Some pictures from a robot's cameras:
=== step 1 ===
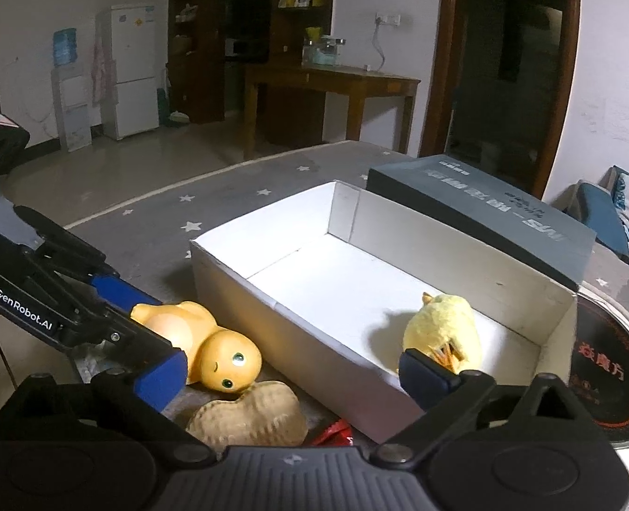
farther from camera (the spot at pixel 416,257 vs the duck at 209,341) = the spot at pixel 416,257
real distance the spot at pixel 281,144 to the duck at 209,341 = 2.98 meters
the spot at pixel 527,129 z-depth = 3.05 meters
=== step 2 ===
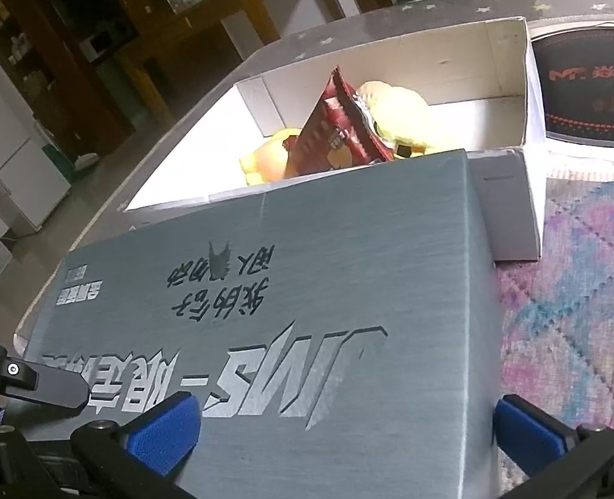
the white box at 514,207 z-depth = 0.20 meters
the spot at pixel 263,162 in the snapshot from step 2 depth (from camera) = 0.30 meters
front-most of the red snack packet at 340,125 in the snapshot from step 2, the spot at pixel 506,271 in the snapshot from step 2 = the spot at pixel 506,271 in the snapshot from step 2
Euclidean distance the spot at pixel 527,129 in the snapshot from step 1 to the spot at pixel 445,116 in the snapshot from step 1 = 1.74 meters
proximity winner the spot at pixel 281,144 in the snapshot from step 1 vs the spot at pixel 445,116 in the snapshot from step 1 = the spot at pixel 445,116 in the snapshot from step 1
